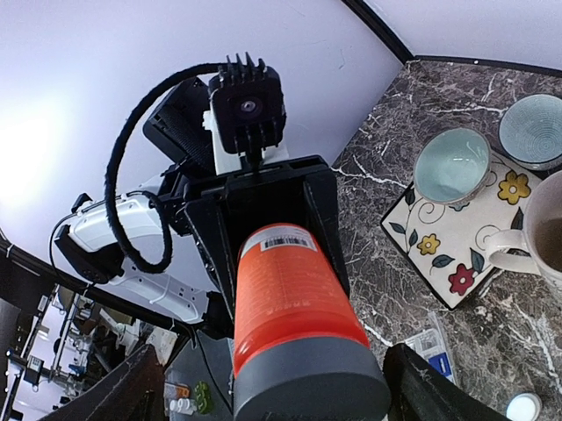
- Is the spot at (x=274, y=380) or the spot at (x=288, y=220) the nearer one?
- The spot at (x=274, y=380)
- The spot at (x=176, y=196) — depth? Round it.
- 30cm
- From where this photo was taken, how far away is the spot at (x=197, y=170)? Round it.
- 27cm
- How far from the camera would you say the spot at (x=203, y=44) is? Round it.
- 57cm
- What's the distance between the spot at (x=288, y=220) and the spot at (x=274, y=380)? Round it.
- 13cm
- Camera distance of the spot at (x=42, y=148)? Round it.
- 55cm
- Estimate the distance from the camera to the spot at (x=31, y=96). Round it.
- 49cm
